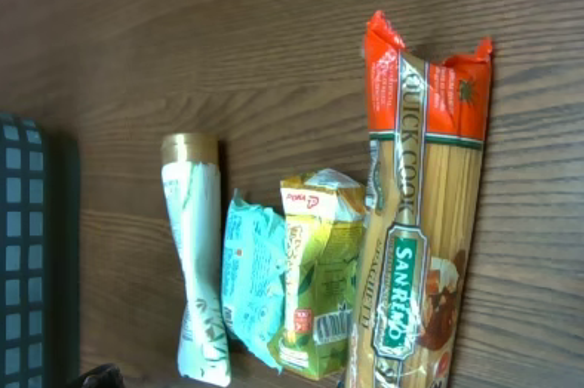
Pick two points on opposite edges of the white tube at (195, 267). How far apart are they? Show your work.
Physical span ≈ 21.0 cm
Edges: (188, 133), (202, 380)
Span in pixels = √((202 - 188)² + (380 - 133)²) = 247 px
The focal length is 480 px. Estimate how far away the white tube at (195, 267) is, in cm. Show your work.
Distance from the camera = focal length · physical span / span in pixels = 480 · 21.0 / 247 = 40.8 cm
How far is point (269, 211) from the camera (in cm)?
36.0
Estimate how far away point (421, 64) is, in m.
0.267
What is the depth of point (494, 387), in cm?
29.6
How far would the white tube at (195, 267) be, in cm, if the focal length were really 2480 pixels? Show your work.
Distance from the camera = focal length · physical span / span in pixels = 2480 · 21.0 / 247 = 210.9 cm
